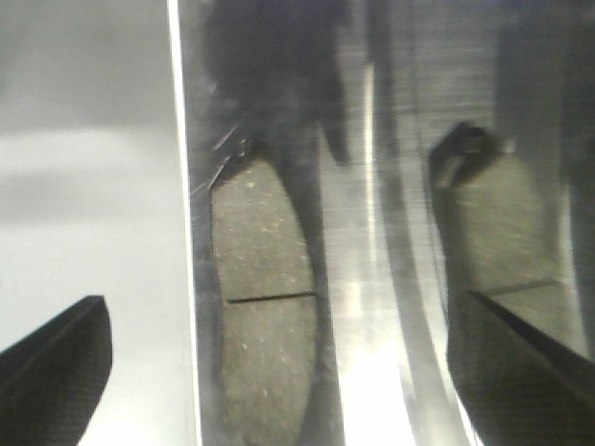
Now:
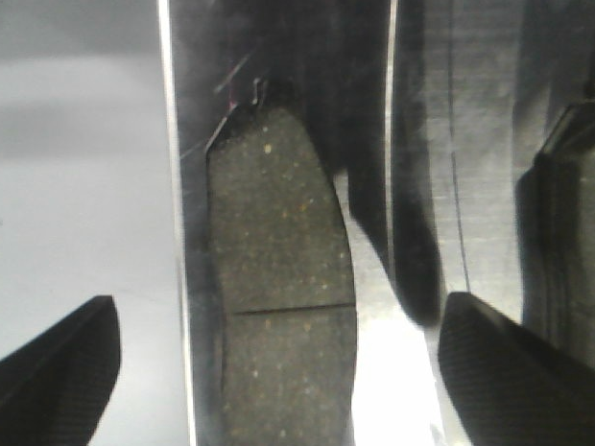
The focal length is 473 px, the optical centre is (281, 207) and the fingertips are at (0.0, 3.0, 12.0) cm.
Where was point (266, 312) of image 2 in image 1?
[252, 299]
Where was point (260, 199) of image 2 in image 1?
[246, 219]
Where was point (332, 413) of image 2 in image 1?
[301, 376]
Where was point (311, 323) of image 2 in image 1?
[283, 307]
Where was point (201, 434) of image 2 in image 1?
[203, 402]
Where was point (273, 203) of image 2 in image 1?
[255, 222]
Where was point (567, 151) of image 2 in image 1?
[455, 185]
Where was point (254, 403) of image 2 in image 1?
[244, 368]
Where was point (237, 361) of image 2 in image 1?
[231, 336]
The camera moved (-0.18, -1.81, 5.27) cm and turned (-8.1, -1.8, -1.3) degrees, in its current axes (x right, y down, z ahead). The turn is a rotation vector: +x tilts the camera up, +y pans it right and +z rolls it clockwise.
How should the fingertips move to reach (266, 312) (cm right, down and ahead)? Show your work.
In image 1: (252, 299)
Lens distortion: small
Corrected for the turn = (252, 299) rotated by (8.1, 1.8, 1.3) degrees = (266, 230)
Shift in y = 230 − 312 = -82 px
Pixels from centre = 230 − 207 = 23 px
Depth = (focal length × move down − pixels from centre × move ahead) / shift = (473 × (-1.81) − 23 × 5.27) / (-82) = (-856.13 − 121.21) / (-82) = -977.34 / (-82) = 11.9 cm
Right of the camera = (x − centre x) × depth / focal length = (266 − 281) × 11.9 / 473 = -0.4 cm
Down from the camera = (y − centre y) × depth / focal length = (312 − 207) × 11.9 / 473 = 2.6 cm
From the fingertips = (right, down, depth) − fingertips = (-0.4, 2.6, 11.9) − (0.0, 3.0, 12.0) = (-0.4, -0.4, -0.1) cm
If I closed now, would that point be between the fingertips? yes
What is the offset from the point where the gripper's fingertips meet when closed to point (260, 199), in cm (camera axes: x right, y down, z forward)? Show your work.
In image 1: (246, 219)
Lens distortion: small
Corrected for the turn = (246, 219) rotated by (8.1, 1.8, 1.3) degrees = (261, 151)
Shift in y = 151 − 199 = -48 px
Pixels from centre = 151 − 207 = -56 px
Depth = (focal length × move down − pixels from centre × move ahead) / shift = (473 × (-1.81) − (-56) × 5.27) / (-48) = (-856.13 − (-295.12)) / (-48) = -561.01 / (-48) = 11.7 cm
Right of the camera = (x − centre x) × depth / focal length = (260 − 281) × 11.7 / 473 = -0.5 cm
Down from the camera = (y − centre y) × depth / focal length = (199 − 207) × 11.7 / 473 = -0.2 cm
From the fingertips = (right, down, depth) − fingertips = (-0.5, -0.2, 11.7) − (0.0, 3.0, 12.0) = (-0.5, -3.2, -0.3) cm
If I closed now, would that point be between the fingertips? no
